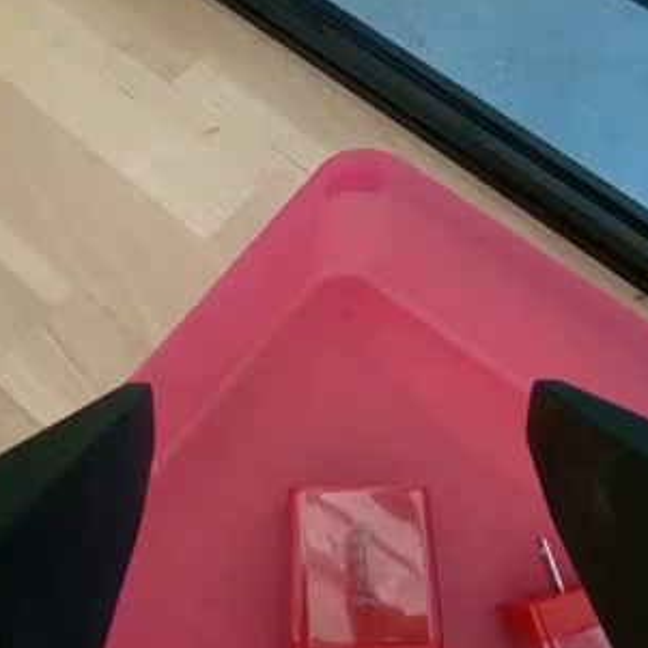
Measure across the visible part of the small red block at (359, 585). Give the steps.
True size: about 4.2 cm
Edges: (293, 585), (435, 585)
Size in the image = 435 - 293 = 142 px
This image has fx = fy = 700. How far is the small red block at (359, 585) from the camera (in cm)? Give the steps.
Distance = focal length * true size / size in the image = 700 * 4.2 / 142 = 20.7 cm
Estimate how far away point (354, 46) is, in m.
0.308
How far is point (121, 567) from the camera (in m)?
0.091
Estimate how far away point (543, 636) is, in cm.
20.8
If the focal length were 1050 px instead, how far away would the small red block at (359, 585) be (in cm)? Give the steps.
Distance = focal length * true size / size in the image = 1050 * 4.2 / 142 = 31.1 cm
